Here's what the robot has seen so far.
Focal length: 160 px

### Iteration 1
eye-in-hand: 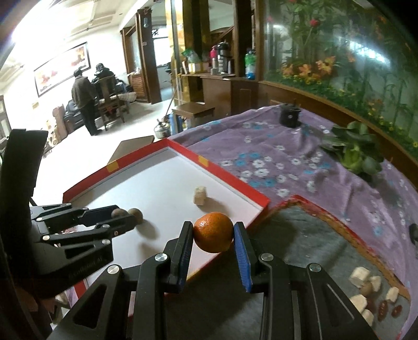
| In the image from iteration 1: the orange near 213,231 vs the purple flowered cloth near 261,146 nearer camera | The orange |
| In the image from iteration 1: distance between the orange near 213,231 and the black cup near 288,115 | 17.2 inches |

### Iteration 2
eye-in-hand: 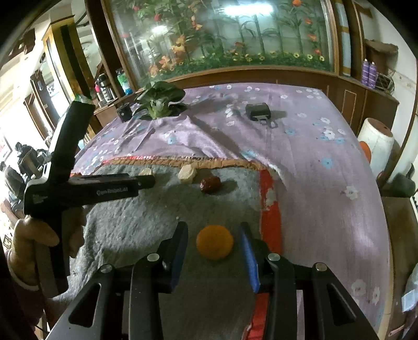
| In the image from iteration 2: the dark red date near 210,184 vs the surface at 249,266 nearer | The surface at 249,266 |
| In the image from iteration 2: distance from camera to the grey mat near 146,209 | 8.3 inches |
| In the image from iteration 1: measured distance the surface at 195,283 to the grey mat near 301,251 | 5.3 inches |
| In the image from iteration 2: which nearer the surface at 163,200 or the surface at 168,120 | The surface at 163,200 |
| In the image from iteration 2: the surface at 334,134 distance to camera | 8.9 inches |
